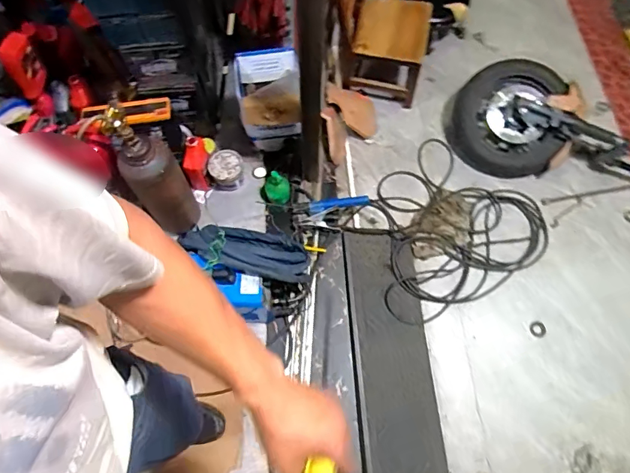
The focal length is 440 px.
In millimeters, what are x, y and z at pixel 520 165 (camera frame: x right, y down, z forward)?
(787, -278, 1678)

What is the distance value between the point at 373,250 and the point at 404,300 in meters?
0.196

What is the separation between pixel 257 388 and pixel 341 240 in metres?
1.077

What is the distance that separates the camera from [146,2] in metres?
1.074

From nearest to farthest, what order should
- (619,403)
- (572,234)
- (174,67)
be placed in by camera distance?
(174,67)
(619,403)
(572,234)

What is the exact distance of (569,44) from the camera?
1.844 metres

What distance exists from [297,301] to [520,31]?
1568 millimetres

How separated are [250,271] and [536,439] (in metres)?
0.963

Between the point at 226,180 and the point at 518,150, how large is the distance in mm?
1103

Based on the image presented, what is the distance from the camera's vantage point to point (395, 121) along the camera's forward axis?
1.904 meters

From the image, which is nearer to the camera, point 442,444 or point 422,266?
point 442,444

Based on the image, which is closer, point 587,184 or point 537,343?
point 537,343

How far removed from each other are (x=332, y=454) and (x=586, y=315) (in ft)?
4.460

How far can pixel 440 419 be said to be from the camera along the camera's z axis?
139.0cm

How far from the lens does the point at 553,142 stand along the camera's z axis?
1588 mm

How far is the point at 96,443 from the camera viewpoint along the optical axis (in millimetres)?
400

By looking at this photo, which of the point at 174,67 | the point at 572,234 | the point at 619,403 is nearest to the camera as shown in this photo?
the point at 174,67

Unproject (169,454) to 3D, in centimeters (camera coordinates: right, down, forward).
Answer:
(-25.9, 38.5, 79.9)

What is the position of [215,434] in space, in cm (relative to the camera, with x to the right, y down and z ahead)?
(-28.8, 56.9, 130.1)

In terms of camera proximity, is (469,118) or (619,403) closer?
(619,403)

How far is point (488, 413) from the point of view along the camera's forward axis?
1.369 m

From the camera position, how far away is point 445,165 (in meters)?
1.699

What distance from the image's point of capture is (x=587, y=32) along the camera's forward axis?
2064mm
